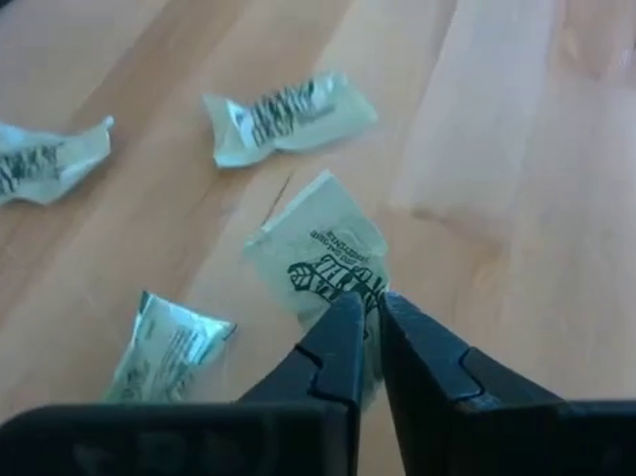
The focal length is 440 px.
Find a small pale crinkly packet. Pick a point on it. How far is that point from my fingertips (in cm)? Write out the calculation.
Where the fingertips would meet: pixel (381, 315), depth ≈ 10.9 cm
Small pale crinkly packet: pixel (318, 112), depth ≈ 16.3 cm
Forward = object depth − fingertip depth = 16.3 − 10.9 = 5.4 cm
Right of the fingertips ≈ -1.8 cm
Down from the fingertips ≈ -6.5 cm
Total distance = √(forward² + right² + down²) = √(5.4² + (-1.8)² + (-6.5)²) = 8.6 cm
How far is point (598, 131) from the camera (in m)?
0.171
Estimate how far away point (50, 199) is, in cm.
13.8
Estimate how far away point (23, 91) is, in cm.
16.7
